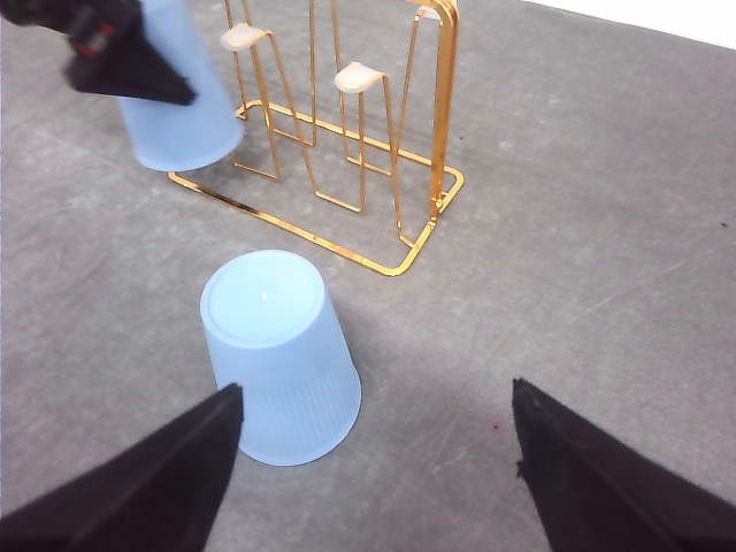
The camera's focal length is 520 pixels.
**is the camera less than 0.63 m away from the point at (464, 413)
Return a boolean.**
True

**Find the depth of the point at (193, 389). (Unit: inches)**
Maybe 12.8 in.

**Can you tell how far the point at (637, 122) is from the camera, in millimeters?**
That's 488 mm.

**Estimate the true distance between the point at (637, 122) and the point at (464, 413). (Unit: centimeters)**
Close to 34.2 cm.

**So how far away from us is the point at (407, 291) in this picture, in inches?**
Its depth is about 14.6 in.

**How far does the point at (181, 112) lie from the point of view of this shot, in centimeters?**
Close to 36.2 cm.

